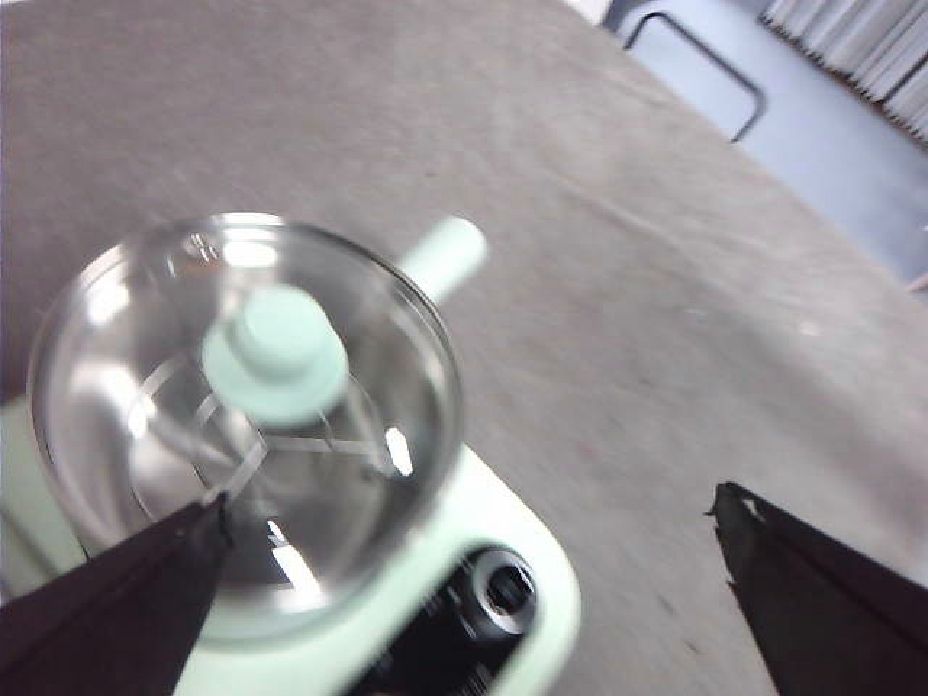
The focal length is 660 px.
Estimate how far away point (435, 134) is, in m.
0.58
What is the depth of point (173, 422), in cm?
25.0
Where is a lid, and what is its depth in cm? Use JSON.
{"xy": [221, 341], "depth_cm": 22.9}
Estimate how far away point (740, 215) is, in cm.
67.8
